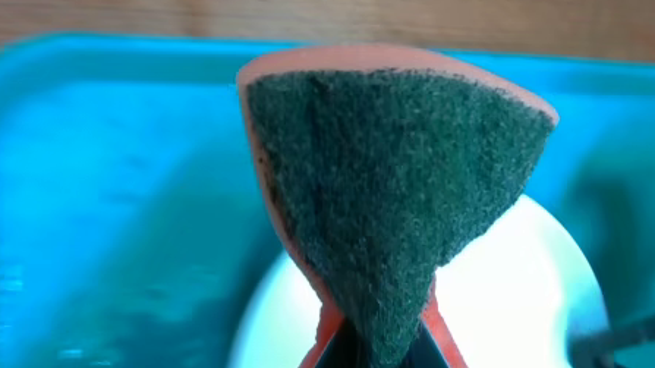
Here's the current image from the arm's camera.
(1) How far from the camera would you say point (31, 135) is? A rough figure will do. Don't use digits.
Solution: Twenty centimetres.
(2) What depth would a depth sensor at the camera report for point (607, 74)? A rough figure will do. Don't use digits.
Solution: Twenty-five centimetres.
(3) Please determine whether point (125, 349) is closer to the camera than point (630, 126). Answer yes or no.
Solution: Yes.
